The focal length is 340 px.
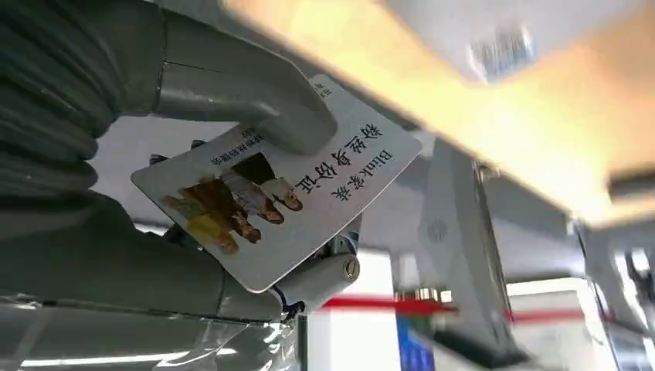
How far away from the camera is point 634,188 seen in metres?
0.354

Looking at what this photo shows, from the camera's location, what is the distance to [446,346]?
49.50 inches

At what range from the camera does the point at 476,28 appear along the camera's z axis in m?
0.139

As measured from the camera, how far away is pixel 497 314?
1302 millimetres

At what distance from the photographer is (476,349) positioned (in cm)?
121.4

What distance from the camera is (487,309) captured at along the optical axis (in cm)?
129.1

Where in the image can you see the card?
(278, 201)
